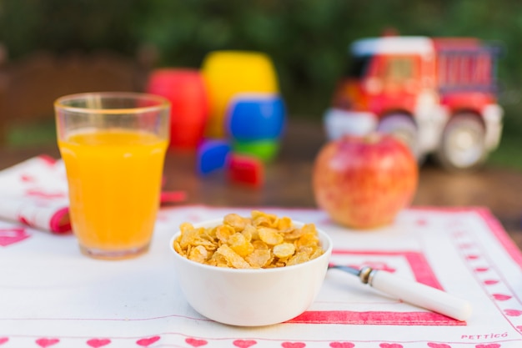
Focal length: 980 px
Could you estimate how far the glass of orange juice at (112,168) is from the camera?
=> ~696 mm
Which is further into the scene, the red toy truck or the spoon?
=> the red toy truck
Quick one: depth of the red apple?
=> ~797 mm
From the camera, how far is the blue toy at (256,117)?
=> ~997 mm
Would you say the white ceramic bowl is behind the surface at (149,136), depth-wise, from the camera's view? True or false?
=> false
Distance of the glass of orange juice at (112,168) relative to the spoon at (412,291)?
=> ~228 mm
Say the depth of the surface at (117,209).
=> ~701 mm
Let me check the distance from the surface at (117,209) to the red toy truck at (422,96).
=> ~391 mm
